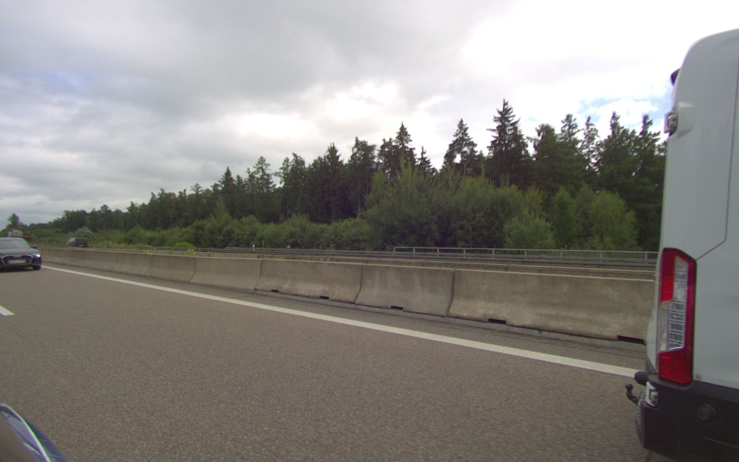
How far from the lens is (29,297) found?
1084 cm

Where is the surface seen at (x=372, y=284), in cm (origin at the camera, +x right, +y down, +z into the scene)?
(6, 102, 831)

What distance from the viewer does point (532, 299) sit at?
244 cm

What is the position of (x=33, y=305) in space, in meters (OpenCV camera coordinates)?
(-7.56, 1.63, 9.56)

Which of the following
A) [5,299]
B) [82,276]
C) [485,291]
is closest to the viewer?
[485,291]

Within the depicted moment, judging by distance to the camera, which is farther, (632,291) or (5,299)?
(5,299)

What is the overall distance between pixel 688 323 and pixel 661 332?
0.39 feet

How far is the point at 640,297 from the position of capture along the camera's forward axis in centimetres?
207

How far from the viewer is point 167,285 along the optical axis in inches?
520

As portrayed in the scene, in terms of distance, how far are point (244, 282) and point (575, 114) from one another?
10068mm

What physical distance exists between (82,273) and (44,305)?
405 inches

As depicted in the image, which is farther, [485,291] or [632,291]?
[485,291]

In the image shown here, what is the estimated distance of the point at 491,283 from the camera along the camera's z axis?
2589 mm

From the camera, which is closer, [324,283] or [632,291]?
[632,291]

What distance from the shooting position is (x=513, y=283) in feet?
8.19

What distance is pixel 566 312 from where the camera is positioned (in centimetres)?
232

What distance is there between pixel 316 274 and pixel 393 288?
217 cm

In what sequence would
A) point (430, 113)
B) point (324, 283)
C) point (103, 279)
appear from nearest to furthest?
point (430, 113)
point (324, 283)
point (103, 279)

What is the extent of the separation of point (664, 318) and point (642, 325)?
0.33 feet

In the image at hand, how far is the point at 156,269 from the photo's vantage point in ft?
49.4

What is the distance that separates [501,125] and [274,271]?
28.2 ft

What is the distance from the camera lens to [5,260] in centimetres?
2111

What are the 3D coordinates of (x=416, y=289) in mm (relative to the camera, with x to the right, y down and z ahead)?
(834, 1018, 7602)
